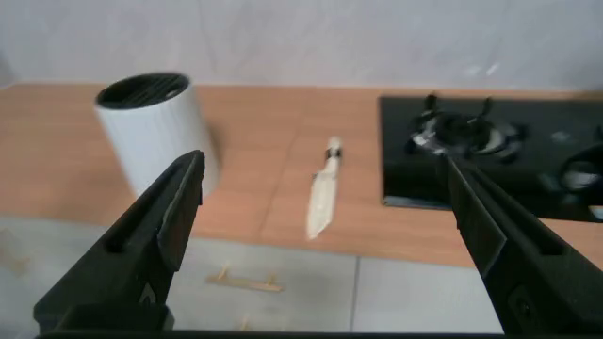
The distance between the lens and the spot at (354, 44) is 838 millimetres.
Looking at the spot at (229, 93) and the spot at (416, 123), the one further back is the spot at (229, 93).
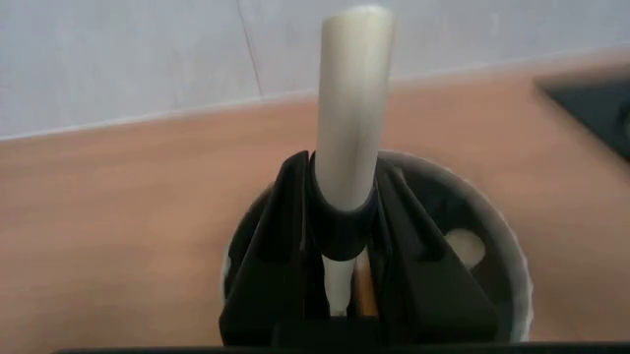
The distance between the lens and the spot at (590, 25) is 602 millimetres.
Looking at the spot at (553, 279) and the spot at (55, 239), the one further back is the spot at (55, 239).
